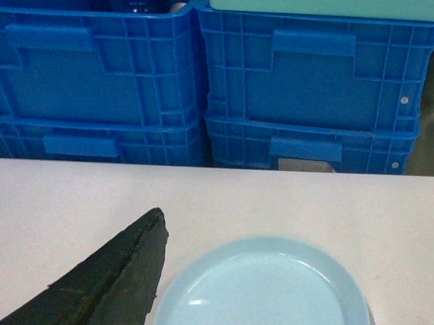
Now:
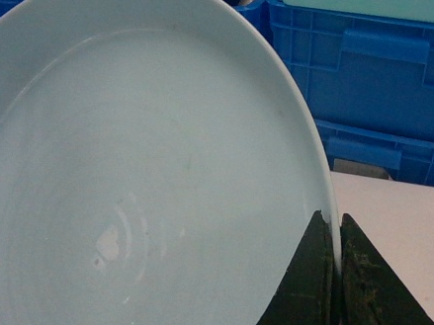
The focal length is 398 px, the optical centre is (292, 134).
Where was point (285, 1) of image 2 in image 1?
[213, 6]
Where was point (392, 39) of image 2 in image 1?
[320, 35]
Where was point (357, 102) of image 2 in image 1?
[294, 99]
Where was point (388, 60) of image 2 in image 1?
[318, 56]
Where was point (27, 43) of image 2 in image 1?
out of view
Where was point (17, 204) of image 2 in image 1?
out of view
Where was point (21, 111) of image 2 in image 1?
out of view
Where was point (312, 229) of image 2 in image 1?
on the gripper
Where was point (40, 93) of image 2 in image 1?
out of view
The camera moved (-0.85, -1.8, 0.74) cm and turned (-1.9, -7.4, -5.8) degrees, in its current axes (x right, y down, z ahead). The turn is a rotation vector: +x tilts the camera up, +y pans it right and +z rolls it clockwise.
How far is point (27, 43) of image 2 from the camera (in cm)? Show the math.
Same point in image 1: out of view, so can't triangulate
Depth by eye ≈ 14.1 cm
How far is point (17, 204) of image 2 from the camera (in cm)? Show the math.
Same point in image 1: out of view, so can't triangulate
Depth by eye ≈ 14.2 cm
